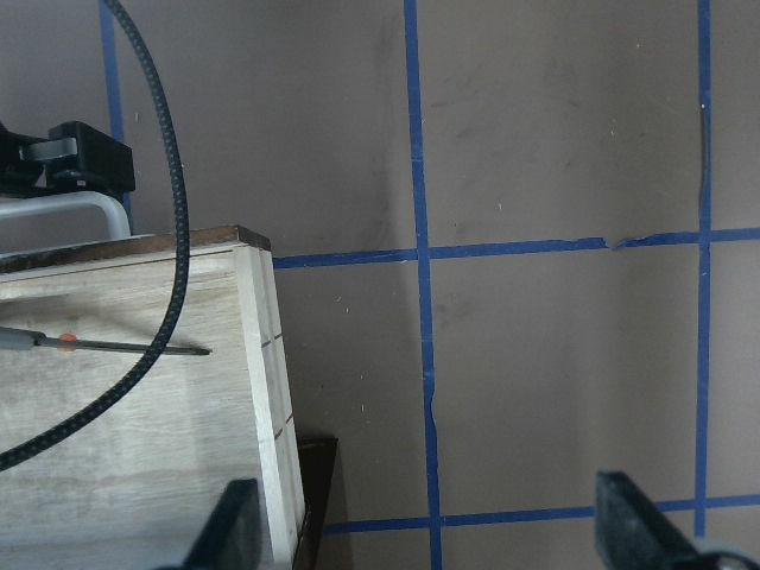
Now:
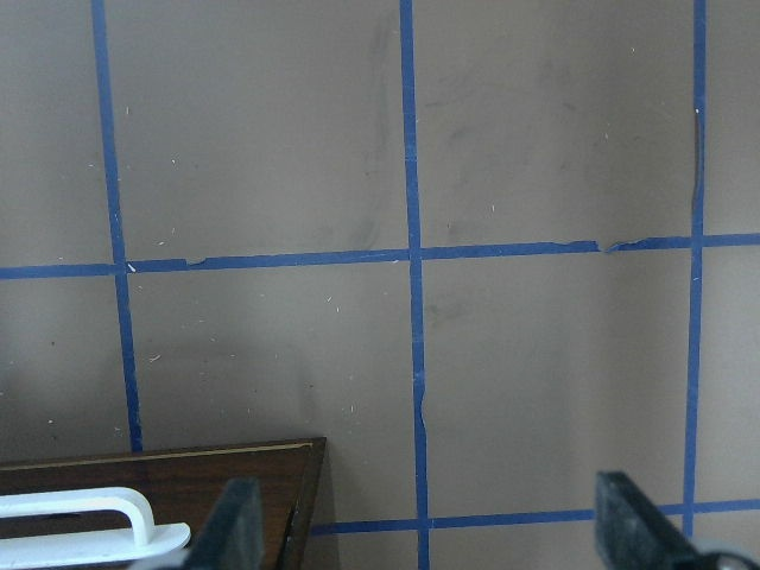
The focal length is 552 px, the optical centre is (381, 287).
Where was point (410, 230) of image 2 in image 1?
[417, 230]
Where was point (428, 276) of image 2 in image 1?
[436, 275]
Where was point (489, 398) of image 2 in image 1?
[499, 396]
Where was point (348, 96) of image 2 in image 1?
[354, 98]
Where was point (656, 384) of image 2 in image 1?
[665, 379]
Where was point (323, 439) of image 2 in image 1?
[335, 440]
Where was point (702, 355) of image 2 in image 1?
[711, 350]
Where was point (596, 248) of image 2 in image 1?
[604, 245]
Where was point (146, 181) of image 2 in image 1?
[156, 186]
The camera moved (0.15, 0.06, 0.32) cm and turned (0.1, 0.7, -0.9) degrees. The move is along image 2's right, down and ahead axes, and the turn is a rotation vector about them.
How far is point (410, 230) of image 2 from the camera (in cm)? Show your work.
In image 1: (417, 230)
Lens distortion: small
Without the rotation = (417, 230) rotated by (-0.1, -0.7, 0.9) degrees = (411, 232)
Shift in y = 232 - 230 = 2 px, too small to triangulate
Depth ≈ 45.7 cm
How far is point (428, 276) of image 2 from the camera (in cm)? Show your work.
In image 1: (436, 275)
Lens distortion: small
Without the rotation = (436, 275) rotated by (-0.1, -0.7, 0.9) degrees = (429, 277)
Shift in x = 429 - 428 = 1 px, too small to triangulate
Depth ≈ 46.2 cm
